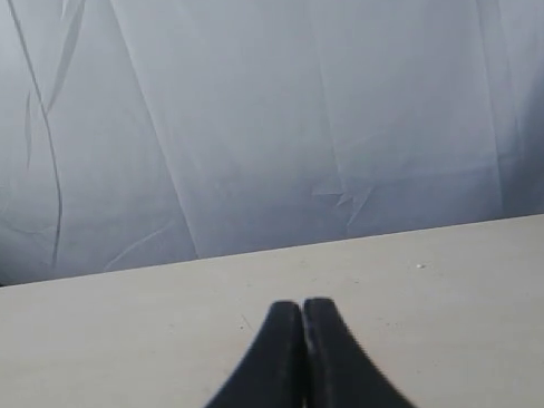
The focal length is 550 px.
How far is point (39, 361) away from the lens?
0.609m

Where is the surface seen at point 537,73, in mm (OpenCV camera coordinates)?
(352, -174, 715)

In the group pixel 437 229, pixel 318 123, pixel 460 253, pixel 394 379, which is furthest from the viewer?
pixel 318 123

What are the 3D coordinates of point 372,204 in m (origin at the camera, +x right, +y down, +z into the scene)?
(0.154, 0.001, 0.833)

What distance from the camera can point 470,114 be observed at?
750mm

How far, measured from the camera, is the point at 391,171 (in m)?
0.802

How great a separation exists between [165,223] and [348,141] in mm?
317

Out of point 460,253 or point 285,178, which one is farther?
point 285,178

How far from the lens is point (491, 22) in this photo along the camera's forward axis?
0.686m

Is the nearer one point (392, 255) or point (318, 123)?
point (392, 255)

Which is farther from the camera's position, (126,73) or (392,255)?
(126,73)

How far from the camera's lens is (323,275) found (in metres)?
0.656

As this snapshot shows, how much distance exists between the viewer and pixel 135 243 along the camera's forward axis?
0.901 m

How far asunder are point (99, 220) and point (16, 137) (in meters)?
0.170

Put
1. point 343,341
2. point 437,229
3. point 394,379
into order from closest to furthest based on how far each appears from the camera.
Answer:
point 343,341 < point 394,379 < point 437,229

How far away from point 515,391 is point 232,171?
0.492 meters

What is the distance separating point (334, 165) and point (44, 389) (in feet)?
1.525

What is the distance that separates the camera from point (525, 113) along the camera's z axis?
745mm

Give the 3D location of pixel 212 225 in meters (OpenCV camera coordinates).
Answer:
(-0.094, 0.034, 0.872)

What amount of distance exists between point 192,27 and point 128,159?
22.4cm

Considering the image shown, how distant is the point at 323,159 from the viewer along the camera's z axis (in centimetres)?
80.0

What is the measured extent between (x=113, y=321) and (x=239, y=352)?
0.174m

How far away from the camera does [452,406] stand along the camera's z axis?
458 mm
